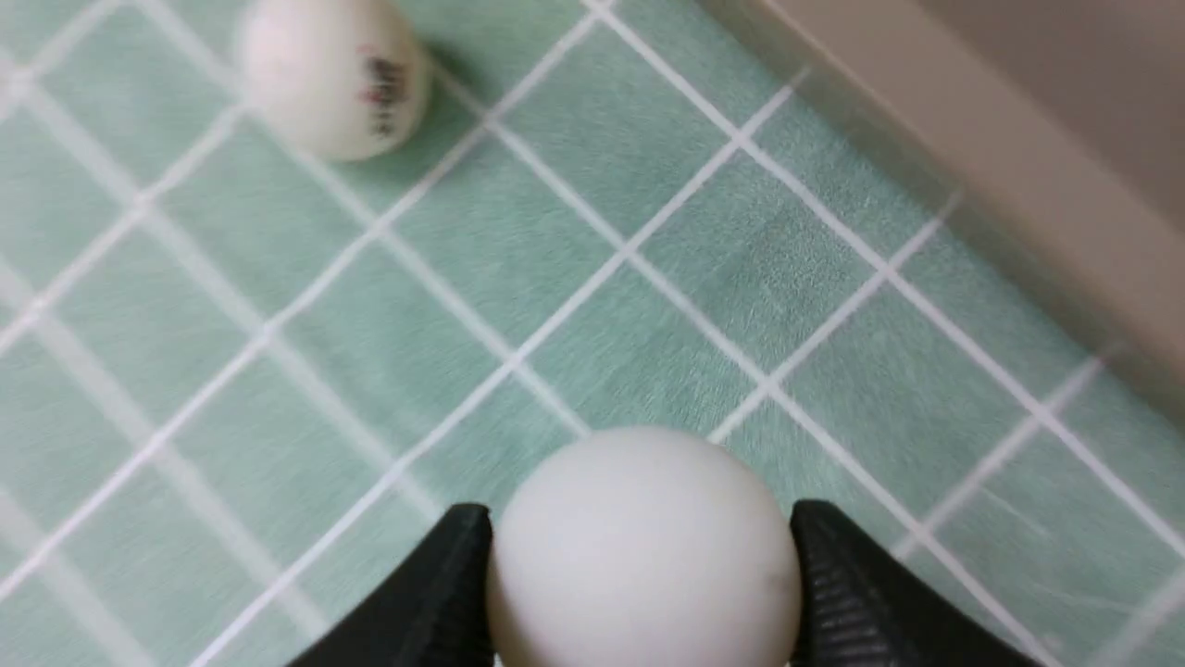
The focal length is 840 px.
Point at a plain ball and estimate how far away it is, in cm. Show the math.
Location: (643, 577)
Edges: (493, 547), (794, 547)
Size in pixels = 794 - 493 = 301 px
True size ≈ 3.8 cm
Depth = focal length · true size / size in pixels = 840 · 3.8 / 301 = 10.6 cm
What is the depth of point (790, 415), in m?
0.195
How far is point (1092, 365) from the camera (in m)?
0.191
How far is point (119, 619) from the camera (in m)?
0.201
